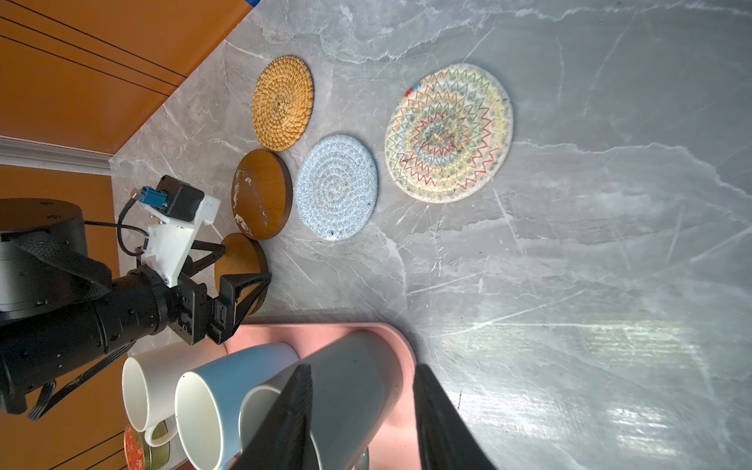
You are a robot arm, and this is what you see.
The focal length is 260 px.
> How wide is the whitish woven round coaster at <447, 141>, so I know how far to open the claw? Answer in cm. Return JSON.
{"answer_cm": 10.1}
